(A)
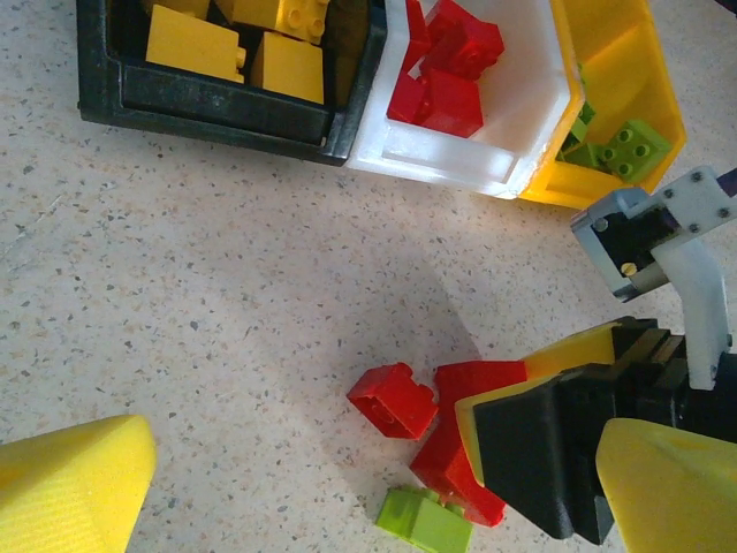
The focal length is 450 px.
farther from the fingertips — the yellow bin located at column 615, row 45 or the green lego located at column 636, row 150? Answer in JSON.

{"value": "yellow bin"}

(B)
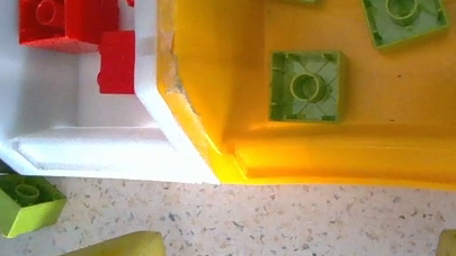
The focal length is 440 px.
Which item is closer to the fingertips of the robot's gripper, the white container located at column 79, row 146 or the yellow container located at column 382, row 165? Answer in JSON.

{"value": "yellow container"}

